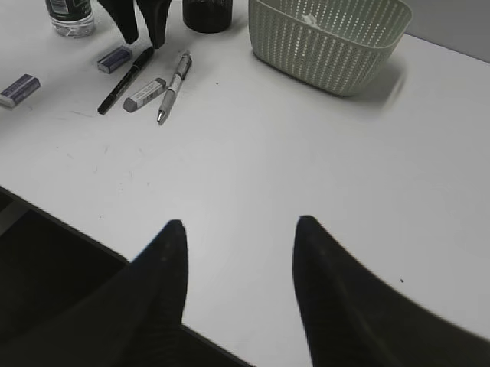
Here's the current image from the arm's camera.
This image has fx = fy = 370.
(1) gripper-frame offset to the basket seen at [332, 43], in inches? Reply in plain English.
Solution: I'd say 4.5 in to the right, 0.9 in up and 14.7 in forward.
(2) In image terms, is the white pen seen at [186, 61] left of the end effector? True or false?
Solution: true
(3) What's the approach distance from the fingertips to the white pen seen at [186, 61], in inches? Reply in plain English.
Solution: 17.0 in or so.
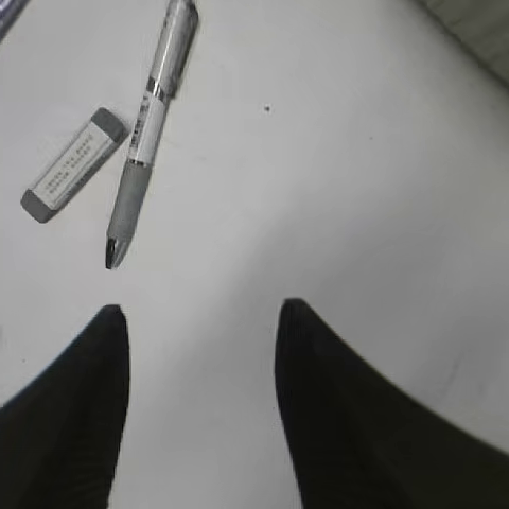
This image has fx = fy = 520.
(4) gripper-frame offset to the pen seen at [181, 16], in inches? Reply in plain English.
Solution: I'd say 0.3 in to the left, 2.5 in up and 7.0 in forward.
